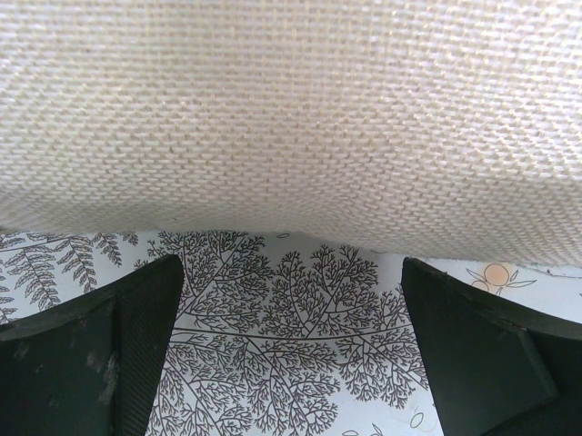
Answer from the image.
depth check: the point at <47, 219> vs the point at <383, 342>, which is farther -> The point at <383, 342>
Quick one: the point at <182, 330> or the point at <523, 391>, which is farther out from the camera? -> The point at <182, 330>
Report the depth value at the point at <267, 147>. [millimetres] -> 66 mm
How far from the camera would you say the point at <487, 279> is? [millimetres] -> 167 mm
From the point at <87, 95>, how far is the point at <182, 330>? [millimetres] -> 124 mm
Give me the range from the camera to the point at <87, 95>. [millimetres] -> 60 mm
